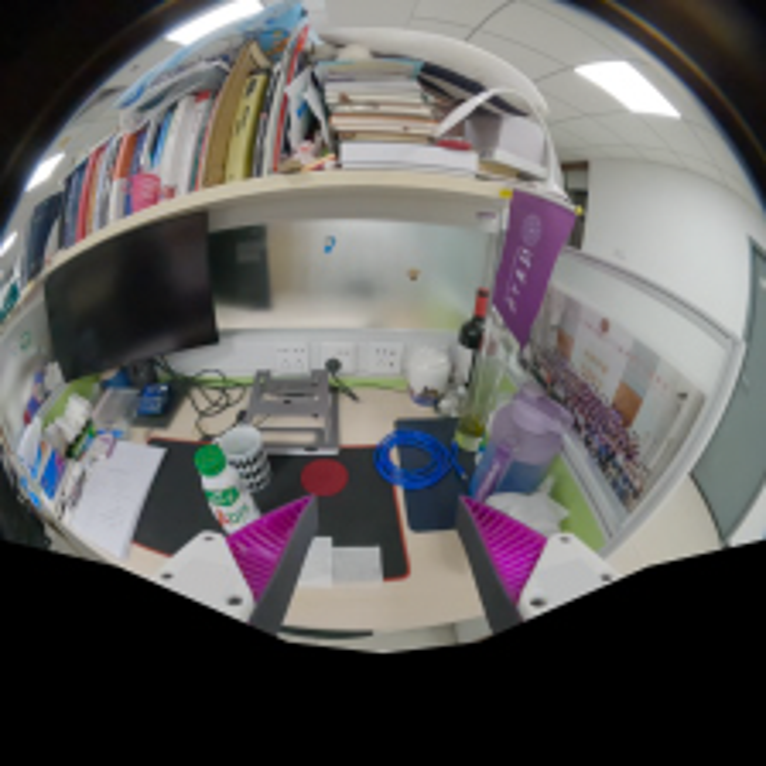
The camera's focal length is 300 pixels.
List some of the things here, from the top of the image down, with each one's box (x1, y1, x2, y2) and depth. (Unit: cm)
- book: [339, 144, 479, 174]; 40.0 cm
- purple pennant: [492, 192, 574, 345]; 29.8 cm
- dark wine bottle: [455, 287, 489, 386]; 67.1 cm
- gray metal laptop stand: [246, 369, 339, 455]; 67.6 cm
- black desk mat: [397, 417, 475, 533]; 49.2 cm
- blue coiled cable: [373, 431, 468, 489]; 59.0 cm
- black desk mat: [133, 438, 410, 581]; 47.8 cm
- white bottle with green cap: [195, 445, 260, 533]; 32.8 cm
- red round coaster: [301, 458, 349, 496]; 54.2 cm

